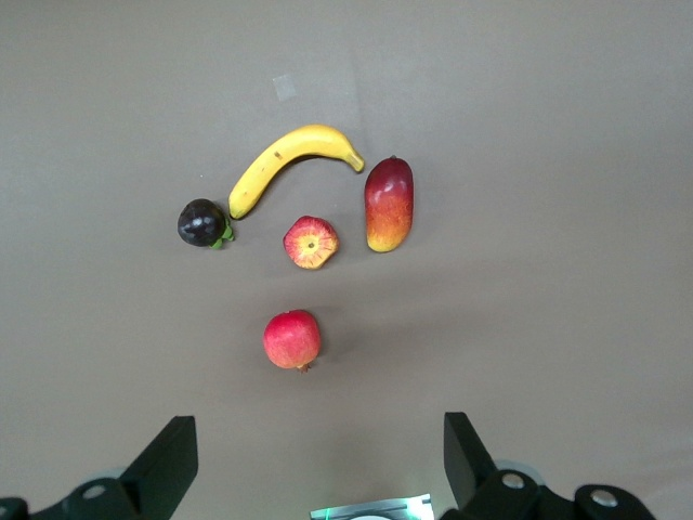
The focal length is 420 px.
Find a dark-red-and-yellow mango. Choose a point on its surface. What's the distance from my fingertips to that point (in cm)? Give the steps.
Where the fingertips would meet: pixel (323, 423), depth ≈ 16.4 cm
Dark-red-and-yellow mango: pixel (388, 192), depth ≈ 51.9 cm
Forward = object depth − fingertip depth = 51.9 − 16.4 = 35.5 cm
Right of the fingertips ≈ 5.8 cm
Down from the fingertips ≈ -15.2 cm
Total distance = √(forward² + right² + down²) = √(35.5² + 5.8² + (-15.2)²) = 39.1 cm
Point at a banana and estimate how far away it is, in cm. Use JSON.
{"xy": [311, 140], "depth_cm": 52.8}
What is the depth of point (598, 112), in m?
0.55
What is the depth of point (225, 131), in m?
0.56
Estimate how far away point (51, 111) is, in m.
0.56
